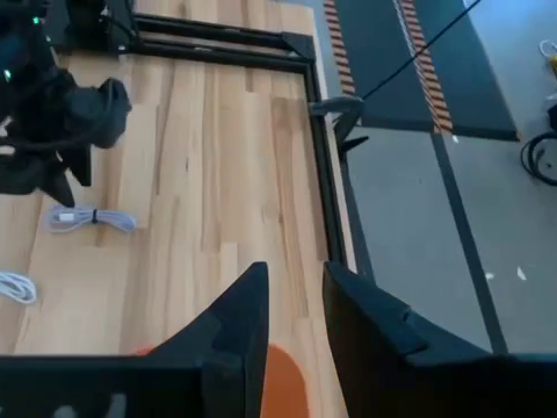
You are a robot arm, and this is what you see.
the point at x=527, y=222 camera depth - 1.938 meters
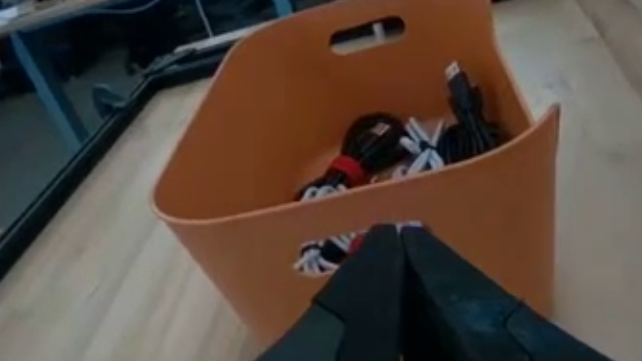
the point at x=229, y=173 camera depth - 0.393 meters
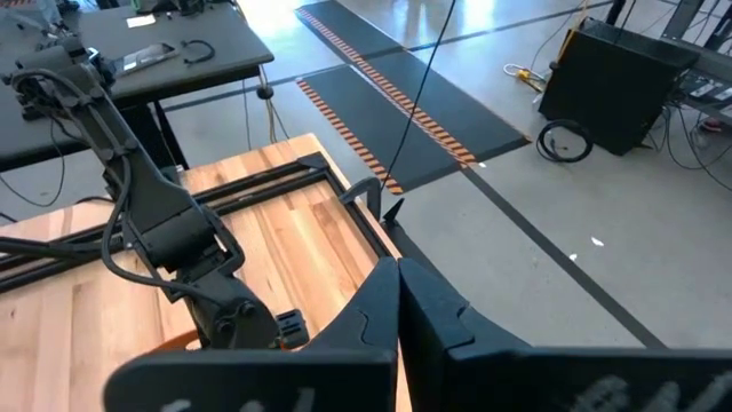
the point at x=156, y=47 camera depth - 1.035 meters
